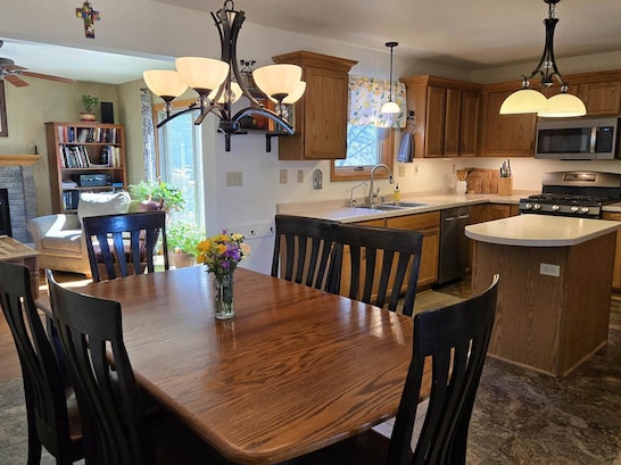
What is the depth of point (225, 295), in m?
1.747
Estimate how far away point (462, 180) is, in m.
5.797
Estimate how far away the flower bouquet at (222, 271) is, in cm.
170.5
